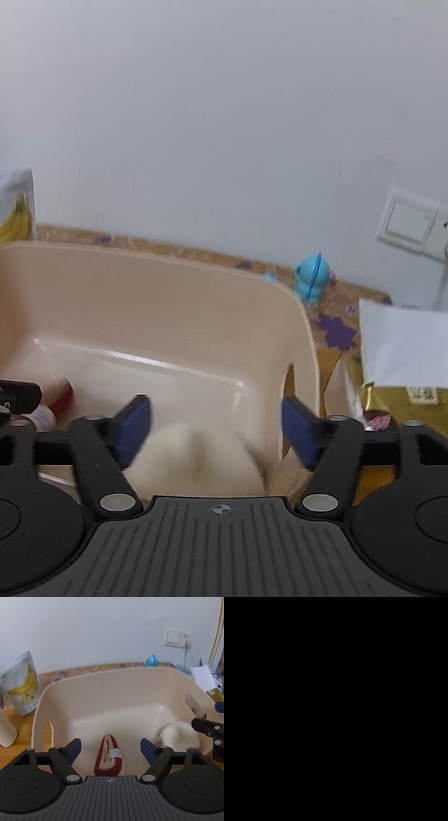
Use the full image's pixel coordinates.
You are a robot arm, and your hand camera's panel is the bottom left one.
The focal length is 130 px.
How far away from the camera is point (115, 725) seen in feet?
0.965

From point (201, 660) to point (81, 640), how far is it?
670 mm

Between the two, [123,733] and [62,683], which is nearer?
[62,683]

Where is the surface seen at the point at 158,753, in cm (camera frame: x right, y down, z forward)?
(4.0, 3.8, 10.1)

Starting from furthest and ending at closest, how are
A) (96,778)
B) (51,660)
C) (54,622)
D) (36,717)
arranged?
(51,660) → (54,622) → (36,717) → (96,778)

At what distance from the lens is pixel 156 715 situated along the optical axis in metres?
0.316

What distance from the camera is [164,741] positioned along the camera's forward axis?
218mm

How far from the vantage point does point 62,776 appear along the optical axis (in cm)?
6.0

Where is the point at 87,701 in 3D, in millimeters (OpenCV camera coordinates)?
(-53, -15, 275)

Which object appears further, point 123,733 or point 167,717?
point 167,717

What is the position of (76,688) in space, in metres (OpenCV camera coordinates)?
(-0.070, -0.040, 0.243)

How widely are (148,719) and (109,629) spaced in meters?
0.362

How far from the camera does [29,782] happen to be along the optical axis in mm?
48

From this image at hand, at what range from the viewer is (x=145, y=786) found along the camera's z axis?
0.176ft

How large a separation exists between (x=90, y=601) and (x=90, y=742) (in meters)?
0.455

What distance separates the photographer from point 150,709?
325 mm

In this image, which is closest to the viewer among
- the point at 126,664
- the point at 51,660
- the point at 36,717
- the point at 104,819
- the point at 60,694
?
the point at 104,819

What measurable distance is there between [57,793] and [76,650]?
50.4 cm

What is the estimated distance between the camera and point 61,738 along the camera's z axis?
240 mm

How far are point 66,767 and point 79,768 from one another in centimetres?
17.8

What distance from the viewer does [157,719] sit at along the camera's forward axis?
0.308 m

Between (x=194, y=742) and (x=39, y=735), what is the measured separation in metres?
0.266

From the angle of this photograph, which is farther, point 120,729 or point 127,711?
point 127,711
